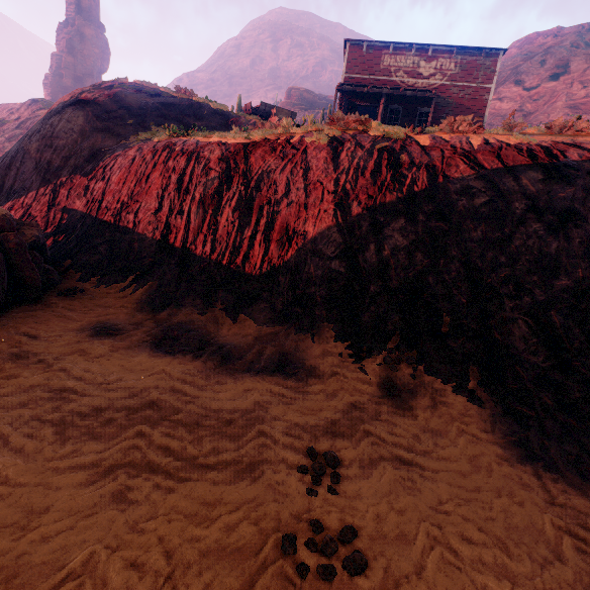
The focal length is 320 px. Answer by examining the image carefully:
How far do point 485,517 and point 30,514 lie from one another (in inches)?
162

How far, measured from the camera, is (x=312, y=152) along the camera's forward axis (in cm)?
885

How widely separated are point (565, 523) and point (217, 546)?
3.41 metres

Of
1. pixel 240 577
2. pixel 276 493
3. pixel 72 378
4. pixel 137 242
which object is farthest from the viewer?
pixel 137 242

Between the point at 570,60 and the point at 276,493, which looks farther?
the point at 570,60

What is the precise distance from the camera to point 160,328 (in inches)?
254

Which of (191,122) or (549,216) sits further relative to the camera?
(191,122)

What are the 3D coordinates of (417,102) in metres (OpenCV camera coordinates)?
(8.47, -13.34, 22.09)

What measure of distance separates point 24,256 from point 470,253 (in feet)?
31.2

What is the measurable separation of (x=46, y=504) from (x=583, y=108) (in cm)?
5637

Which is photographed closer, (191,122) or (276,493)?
(276,493)

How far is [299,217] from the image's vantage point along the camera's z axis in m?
8.02

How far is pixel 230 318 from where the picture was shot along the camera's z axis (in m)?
7.10

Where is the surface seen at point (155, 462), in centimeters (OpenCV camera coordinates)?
(-143, 170, 334)

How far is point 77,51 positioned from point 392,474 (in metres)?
87.7

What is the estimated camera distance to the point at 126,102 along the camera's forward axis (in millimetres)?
14937

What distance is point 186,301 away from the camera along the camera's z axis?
295 inches

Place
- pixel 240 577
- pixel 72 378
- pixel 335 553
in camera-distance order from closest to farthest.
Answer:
1. pixel 240 577
2. pixel 335 553
3. pixel 72 378

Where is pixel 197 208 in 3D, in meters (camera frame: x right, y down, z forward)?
(-2.69, -2.39, 8.77)

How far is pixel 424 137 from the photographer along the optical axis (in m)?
9.05

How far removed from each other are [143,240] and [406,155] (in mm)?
7501

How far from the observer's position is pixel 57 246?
10008mm

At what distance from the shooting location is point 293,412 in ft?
14.7
